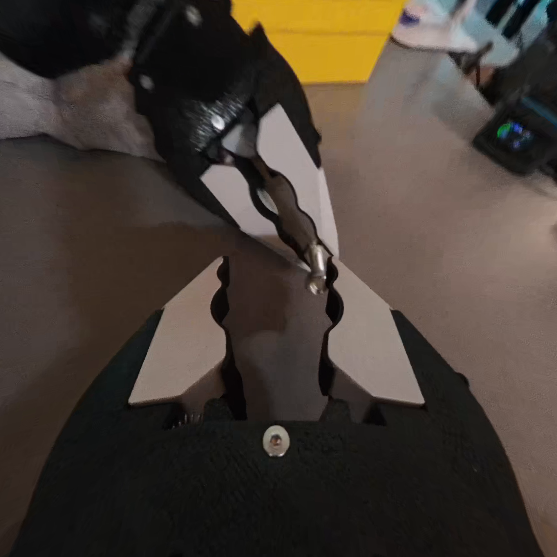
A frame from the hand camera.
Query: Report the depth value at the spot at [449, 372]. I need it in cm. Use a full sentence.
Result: Seen from the camera, the spot at [449, 372] lies at a depth of 6.8 centimetres.
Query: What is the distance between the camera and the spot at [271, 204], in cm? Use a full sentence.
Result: Seen from the camera, the spot at [271, 204] lies at a depth of 20.2 centimetres.
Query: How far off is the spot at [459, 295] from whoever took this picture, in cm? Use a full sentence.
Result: In camera coordinates, the spot at [459, 295] has a depth of 20.2 centimetres.
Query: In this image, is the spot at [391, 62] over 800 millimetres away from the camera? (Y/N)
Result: N.
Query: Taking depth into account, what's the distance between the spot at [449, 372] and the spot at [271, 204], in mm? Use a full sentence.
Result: The Euclidean distance from the spot at [449, 372] to the spot at [271, 204] measures 172 millimetres.
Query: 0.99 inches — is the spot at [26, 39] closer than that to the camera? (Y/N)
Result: N.
